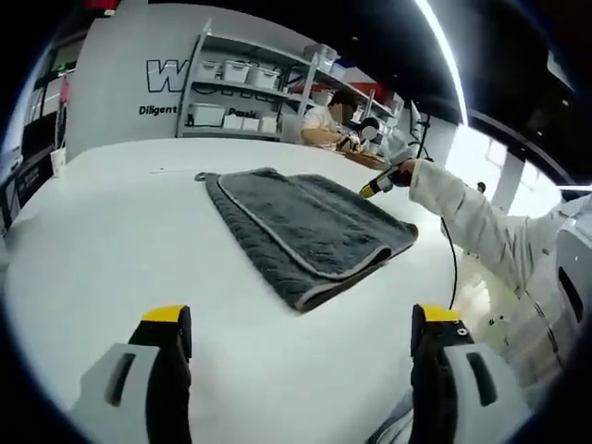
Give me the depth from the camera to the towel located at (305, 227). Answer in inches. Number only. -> 10.9
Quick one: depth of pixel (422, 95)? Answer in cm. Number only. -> 344.7
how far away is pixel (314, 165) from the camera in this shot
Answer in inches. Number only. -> 31.7
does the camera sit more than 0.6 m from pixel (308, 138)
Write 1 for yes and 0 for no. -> 1
